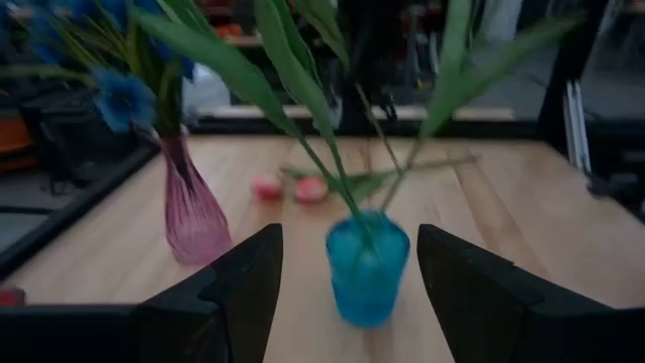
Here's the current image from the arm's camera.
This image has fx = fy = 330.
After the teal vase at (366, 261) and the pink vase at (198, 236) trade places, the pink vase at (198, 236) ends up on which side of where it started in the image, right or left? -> Right.
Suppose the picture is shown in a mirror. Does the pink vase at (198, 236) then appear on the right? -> Yes.
